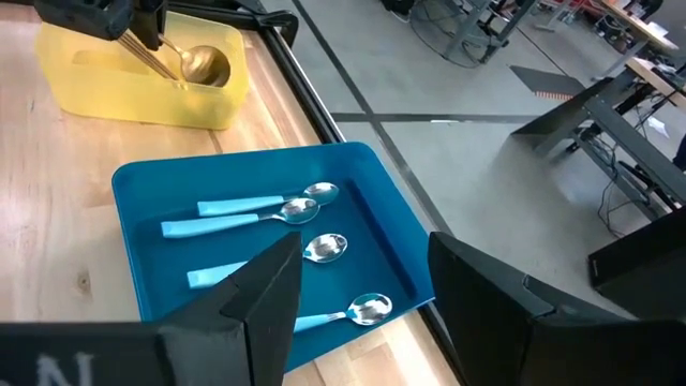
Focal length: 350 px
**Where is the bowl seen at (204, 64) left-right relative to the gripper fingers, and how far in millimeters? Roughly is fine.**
left by 167

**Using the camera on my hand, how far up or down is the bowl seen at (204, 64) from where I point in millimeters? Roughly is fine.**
up by 49

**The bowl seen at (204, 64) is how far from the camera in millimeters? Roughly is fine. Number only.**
395

